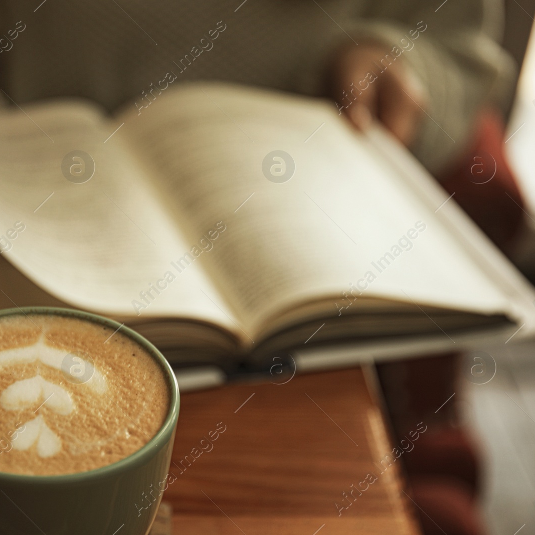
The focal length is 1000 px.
1. If you stretched a string from the open book at pixel column 240, row 228 straight to the book page at pixel column 300, row 205, how long would it be? [inches] Digits only.
1.6
2. distance from camera to the book page at pixel column 300, row 205? [inches] Digits only.
21.0
